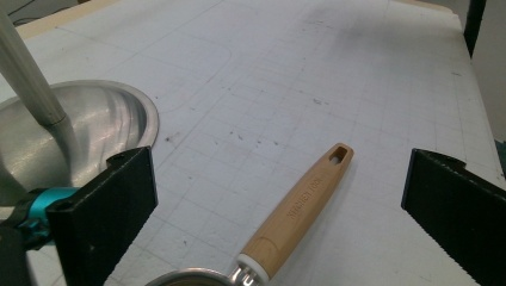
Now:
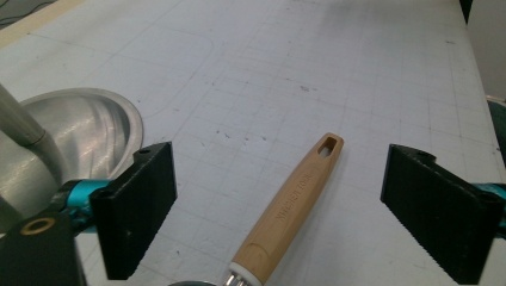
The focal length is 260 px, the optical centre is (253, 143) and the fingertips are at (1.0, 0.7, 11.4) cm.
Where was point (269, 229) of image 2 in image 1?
[279, 225]
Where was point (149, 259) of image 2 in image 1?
[155, 246]
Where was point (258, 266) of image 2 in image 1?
[267, 259]
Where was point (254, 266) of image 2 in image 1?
[263, 258]
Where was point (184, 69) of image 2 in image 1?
[202, 73]
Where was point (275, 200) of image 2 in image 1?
[285, 199]
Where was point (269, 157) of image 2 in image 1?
[280, 161]
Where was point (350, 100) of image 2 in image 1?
[360, 116]
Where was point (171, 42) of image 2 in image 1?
[191, 47]
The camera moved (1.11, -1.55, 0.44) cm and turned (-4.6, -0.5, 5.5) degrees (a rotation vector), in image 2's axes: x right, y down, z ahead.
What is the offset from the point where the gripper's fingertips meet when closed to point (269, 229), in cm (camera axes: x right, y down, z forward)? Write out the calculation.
Same point in image 1: (279, 225)
Lens distortion: small
With the camera's turn undone = (279, 225) rotated by (4.6, 0.5, -5.5) degrees = (287, 200)
Disparity in y = 200 - 229 = -29 px
Pixels from centre = 200 - 143 = 57 px
Depth = (focal length × move down - pixels from centre × move ahead) / disparity = (260 × (-1.55) - 57 × 0.44) / (-29) = (-403 - 25.08) / (-29) = -428.08 / (-29) = 14.8 cm
Right of the camera = (x - centre x) × depth / focal length = (269 - 253) × 14.8 / 260 = 0.9 cm
Down from the camera = (y - centre y) × depth / focal length = (229 - 143) × 14.8 / 260 = 4.9 cm
Offset = (right, down, depth) - fingertips = (0.9, 4.9, 14.8) - (1.0, 0.7, 11.4) = (-0.1, 4.2, 3.4) cm
Between the fingers? no
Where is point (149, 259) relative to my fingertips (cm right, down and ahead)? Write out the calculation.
Same point in image 1: (155, 246)
Lens distortion: small
With the camera's turn undone = (155, 246) rotated by (4.6, 0.5, -5.5) degrees = (169, 231)
Disparity in y = 231 - 259 = -28 px
Pixels from centre = 231 - 143 = 88 px
Depth = (focal length × move down - pixels from centre × move ahead) / disparity = (260 × (-1.55) - 88 × 0.44) / (-28) = (-403 - 38.72) / (-28) = -441.72 / (-28) = 15.8 cm
Right of the camera = (x - centre x) × depth / focal length = (149 - 253) × 15.8 / 260 = -6.3 cm
Down from the camera = (y - centre y) × depth / focal length = (259 - 143) × 15.8 / 260 = 7.0 cm
Offset = (right, down, depth) - fingertips = (-6.3, 7.0, 15.8) - (1.0, 0.7, 11.4) = (-7.3, 6.3, 4.4) cm
Between the fingers? no
